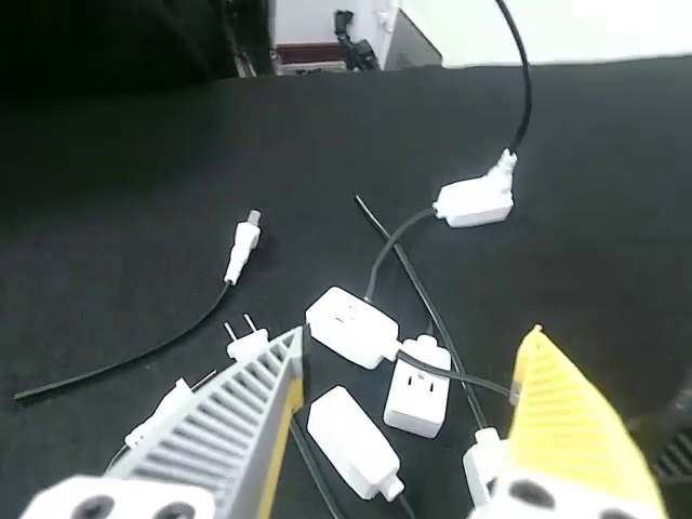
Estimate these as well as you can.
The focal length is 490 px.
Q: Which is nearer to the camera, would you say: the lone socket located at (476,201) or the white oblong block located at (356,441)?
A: white oblong block
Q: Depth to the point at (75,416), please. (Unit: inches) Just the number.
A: 9.9
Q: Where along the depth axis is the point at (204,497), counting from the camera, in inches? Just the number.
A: 2.8
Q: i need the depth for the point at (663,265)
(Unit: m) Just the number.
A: 0.351
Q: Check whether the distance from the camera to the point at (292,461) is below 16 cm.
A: no
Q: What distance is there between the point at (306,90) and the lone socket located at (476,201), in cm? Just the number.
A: 17.6
